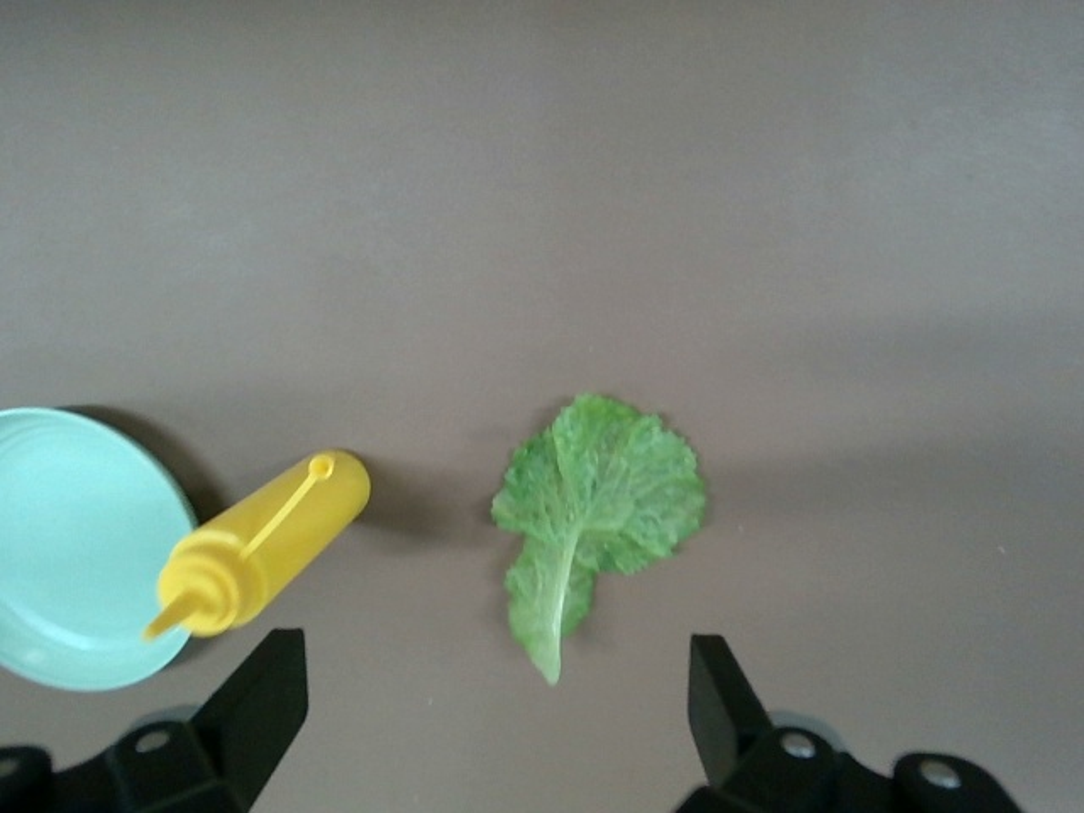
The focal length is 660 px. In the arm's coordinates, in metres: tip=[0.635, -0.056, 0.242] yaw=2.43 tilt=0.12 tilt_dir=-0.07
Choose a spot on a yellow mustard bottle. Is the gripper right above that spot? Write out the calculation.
Yellow mustard bottle: pixel (231, 566)
Going straight down, the gripper lands at: (561, 441)
Offset right in the picture: about -0.133 m
Offset up in the picture: about -0.026 m
Picture right, in the arm's axes = (cos(yaw), sin(yaw)) = (cos(2.43), sin(2.43)) = (-0.757, 0.653)
Picture up, in the arm's axes = (-sin(yaw), cos(yaw)) = (-0.653, -0.757)
Move = offset right * picture right + offset up * picture up = -0.133 * (-0.757, 0.653) + (-0.026) * (-0.653, -0.757) = (0.118, -0.067) m
New position = tip + move = (0.635, -0.056) + (0.118, -0.067) = (0.753, -0.123) m
Length of the move = sqrt(0.118^2 + (-0.067)^2) = 0.136 m
Lined up (within 0.02 m)? 0.136 >= 0.02, so no
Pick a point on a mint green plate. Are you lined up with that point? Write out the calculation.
Mint green plate: pixel (95, 515)
Going straight down, the gripper lands at: (561, 441)
Offset right in the picture: about -0.318 m
Offset up in the picture: about -0.059 m
Picture right, in the arm's axes = (cos(yaw), sin(yaw)) = (cos(2.43), sin(2.43)) = (-0.757, 0.653)
Picture up, in the arm's axes = (-sin(yaw), cos(yaw)) = (-0.653, -0.757)
Move = offset right * picture right + offset up * picture up = -0.318 * (-0.757, 0.653) + (-0.059) * (-0.653, -0.757) = (0.279, -0.163) m
New position = tip + move = (0.635, -0.056) + (0.279, -0.163) = (0.914, -0.219) m
Length of the move = sqrt(0.279^2 + (-0.163)^2) = 0.323 m
Lined up (within 0.02 m)? 0.323 >= 0.02, so no
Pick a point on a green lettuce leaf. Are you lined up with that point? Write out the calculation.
Green lettuce leaf: pixel (600, 495)
Going straight down, the gripper lands at: (561, 441)
Offset right in the picture: about 0.022 m
Offset up in the picture: about -0.034 m
Picture right, in the arm's axes = (cos(yaw), sin(yaw)) = (cos(2.43), sin(2.43)) = (-0.757, 0.653)
Picture up, in the arm's axes = (-sin(yaw), cos(yaw)) = (-0.653, -0.757)
Move = offset right * picture right + offset up * picture up = 0.022 * (-0.757, 0.653) + (-0.034) * (-0.653, -0.757) = (0.006, 0.040) m
New position = tip + move = (0.635, -0.056) + (0.006, 0.040) = (0.641, -0.016) m
Length of the move = sqrt(0.006^2 + 0.040^2) = 0.040 m
Lined up (within 0.02 m)? 0.040 >= 0.02, so no
